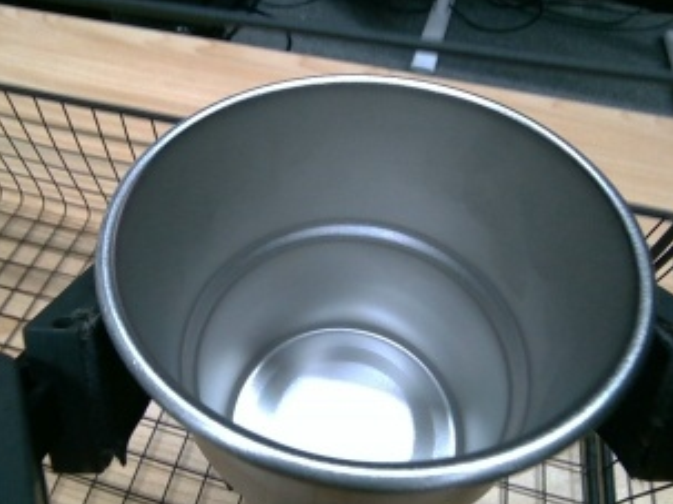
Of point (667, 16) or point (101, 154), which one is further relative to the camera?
point (667, 16)

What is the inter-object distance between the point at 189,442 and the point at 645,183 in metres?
0.269

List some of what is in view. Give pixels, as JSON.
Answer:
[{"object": "silver cup", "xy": [374, 316]}]

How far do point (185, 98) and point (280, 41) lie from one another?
4.425 ft

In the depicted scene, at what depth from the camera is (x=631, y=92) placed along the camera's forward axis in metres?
1.403

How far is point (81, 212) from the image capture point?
9.54 inches

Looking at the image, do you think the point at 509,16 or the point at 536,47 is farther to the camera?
the point at 509,16

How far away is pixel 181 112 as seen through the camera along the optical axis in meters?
0.292

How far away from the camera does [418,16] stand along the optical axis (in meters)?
1.622

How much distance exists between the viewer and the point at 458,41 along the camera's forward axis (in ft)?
5.047

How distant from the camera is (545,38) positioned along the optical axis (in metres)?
1.560

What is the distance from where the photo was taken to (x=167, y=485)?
0.558 ft

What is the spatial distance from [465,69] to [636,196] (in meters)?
1.260

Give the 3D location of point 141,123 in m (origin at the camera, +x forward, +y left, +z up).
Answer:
(0.285, 0.119, 0.078)

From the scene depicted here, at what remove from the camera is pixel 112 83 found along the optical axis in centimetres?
30.7

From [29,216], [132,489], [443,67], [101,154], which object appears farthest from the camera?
[443,67]

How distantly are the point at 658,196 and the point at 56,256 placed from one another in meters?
0.314

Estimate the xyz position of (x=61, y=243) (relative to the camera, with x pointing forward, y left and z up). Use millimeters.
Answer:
(230, 136, 4)
